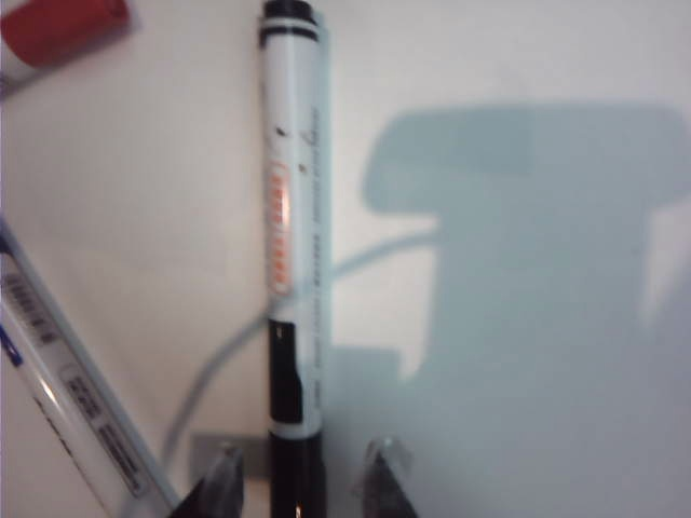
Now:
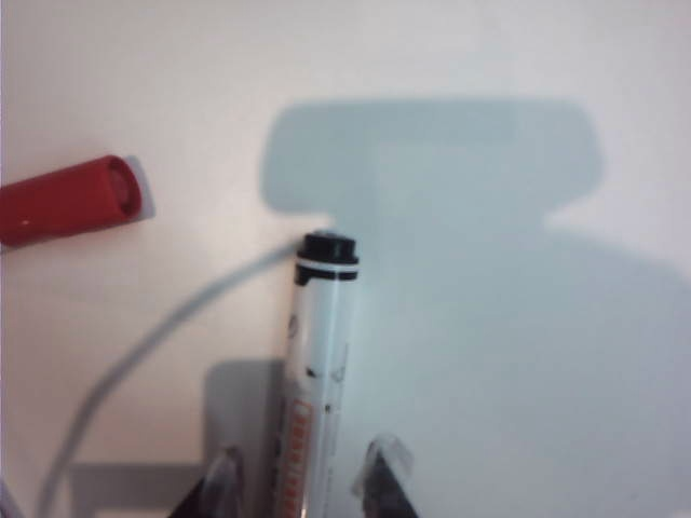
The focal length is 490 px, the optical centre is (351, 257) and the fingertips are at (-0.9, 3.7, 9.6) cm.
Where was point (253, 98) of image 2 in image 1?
out of view
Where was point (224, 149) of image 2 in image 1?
out of view
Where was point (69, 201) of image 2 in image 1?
[68, 14]
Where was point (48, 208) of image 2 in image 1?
[51, 25]
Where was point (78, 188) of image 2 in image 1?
[74, 2]
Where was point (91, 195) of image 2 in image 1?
[85, 6]
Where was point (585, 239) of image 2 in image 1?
out of view
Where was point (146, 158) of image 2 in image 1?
out of view
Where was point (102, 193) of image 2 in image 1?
[93, 4]
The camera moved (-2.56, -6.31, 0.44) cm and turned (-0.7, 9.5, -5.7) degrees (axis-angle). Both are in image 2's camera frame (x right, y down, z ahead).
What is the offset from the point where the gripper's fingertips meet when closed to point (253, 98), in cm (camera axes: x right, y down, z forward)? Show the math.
Match in image 1: out of view, so can't triangulate
Depth ≈ 12.1 cm
Right of the camera = (x - centre x) × depth / focal length = (253 - 351) × 12.1 / 490 = -2.4 cm
Down from the camera = (y - centre y) × depth / focal length = (98 - 257) × 12.1 / 490 = -3.9 cm
From the fingertips = (right, down, depth) - fingertips = (-2.4, -3.9, 12.1) - (-0.9, 3.7, 9.6) = (-1.5, -7.6, 2.5) cm
If I closed now, would that point be between the fingertips? no
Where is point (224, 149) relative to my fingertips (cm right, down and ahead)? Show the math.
Match in image 1: out of view, so can't triangulate
Depth ≈ 12.3 cm
Right of the camera = (x - centre x) × depth / focal length = (224 - 351) × 12.3 / 490 = -3.2 cm
Down from the camera = (y - centre y) × depth / focal length = (149 - 257) × 12.3 / 490 = -2.7 cm
From the fingertips = (right, down, depth) - fingertips = (-3.2, -2.7, 12.3) - (-0.9, 3.7, 9.6) = (-2.3, -6.4, 2.7) cm
If I closed now, would that point be between the fingertips? no
